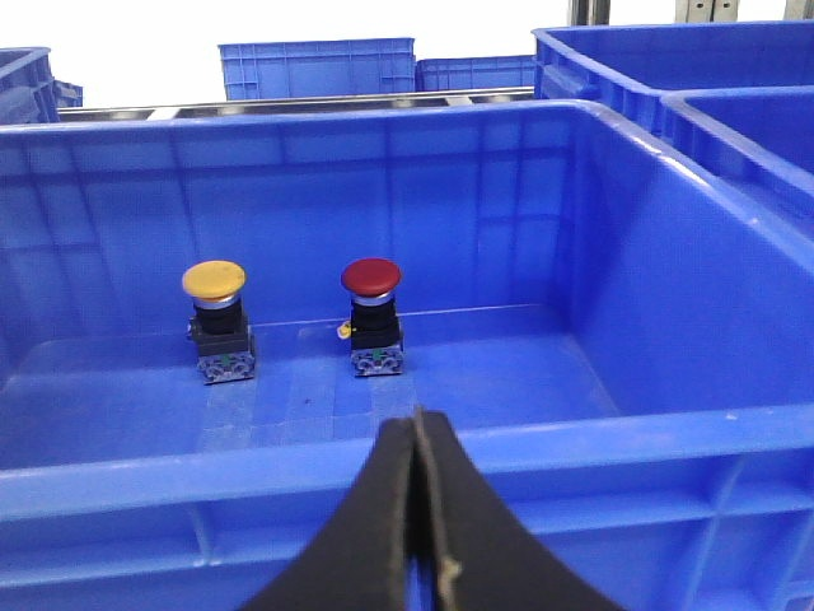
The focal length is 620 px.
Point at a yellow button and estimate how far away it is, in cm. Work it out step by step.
Location: (214, 284)
Edges: (182, 281), (246, 281)
Apparent span = 246 - 182 = 64 px
Actual span: about 3.8 cm
Distance = focal length * actual span / apparent span = 620 * 3.8 / 64 = 36.8 cm
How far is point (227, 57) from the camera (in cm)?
112.7
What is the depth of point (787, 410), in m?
0.155
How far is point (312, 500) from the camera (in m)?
0.152
